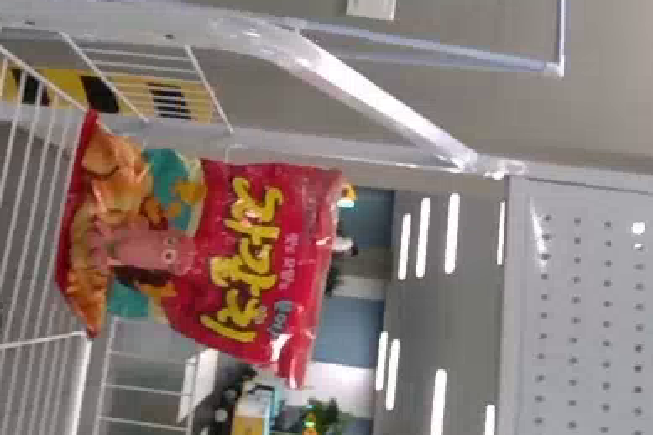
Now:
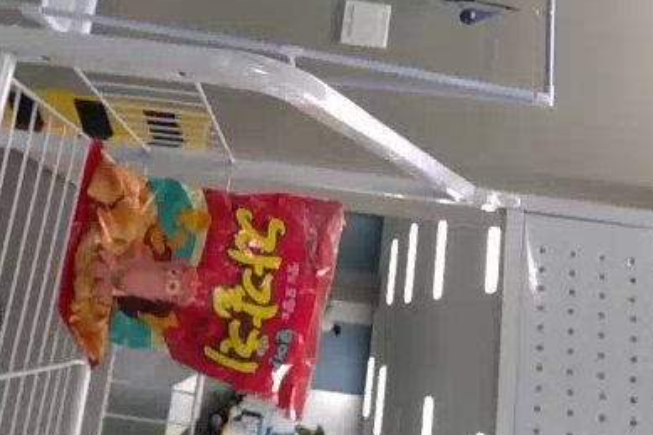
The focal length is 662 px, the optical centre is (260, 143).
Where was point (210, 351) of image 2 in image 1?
[207, 320]
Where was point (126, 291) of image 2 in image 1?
[123, 261]
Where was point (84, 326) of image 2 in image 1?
[82, 297]
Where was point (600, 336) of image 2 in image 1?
[606, 305]
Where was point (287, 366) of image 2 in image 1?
[287, 336]
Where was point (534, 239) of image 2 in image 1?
[540, 207]
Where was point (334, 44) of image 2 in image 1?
[340, 16]
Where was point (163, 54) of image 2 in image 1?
[149, 17]
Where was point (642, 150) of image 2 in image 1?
out of view
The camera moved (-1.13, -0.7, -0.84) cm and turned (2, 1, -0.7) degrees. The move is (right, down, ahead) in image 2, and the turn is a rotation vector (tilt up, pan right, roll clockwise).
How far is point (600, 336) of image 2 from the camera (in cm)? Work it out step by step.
In image 1: (606, 305)
Lens distortion: small
Corrected for the turn = (606, 305) rotated by (-2, -1, 0.7) degrees = (592, 332)
Parallax in x = 592 - 600 = -8 px, too small to triangulate
Depth ~ 54.2 cm
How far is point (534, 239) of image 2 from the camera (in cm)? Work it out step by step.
In image 1: (540, 207)
Lens distortion: small
Corrected for the turn = (540, 207) rotated by (-2, -1, 0.7) degrees = (527, 233)
Parallax in x = 527 - 534 = -7 px, too small to triangulate
Depth ~ 56.3 cm
